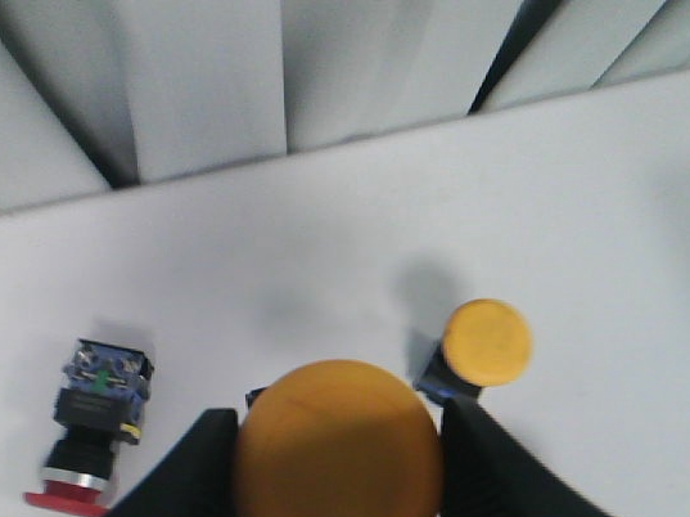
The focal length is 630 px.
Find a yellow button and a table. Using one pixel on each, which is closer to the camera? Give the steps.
Yellow button: at (338, 471), depth ~ 10.4 cm
Table: at (640, 232), depth ~ 38.6 cm
Depths: 10.4 < 38.6
Answer: yellow button
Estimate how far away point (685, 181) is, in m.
0.400
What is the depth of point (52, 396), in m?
0.326
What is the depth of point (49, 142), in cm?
30.6
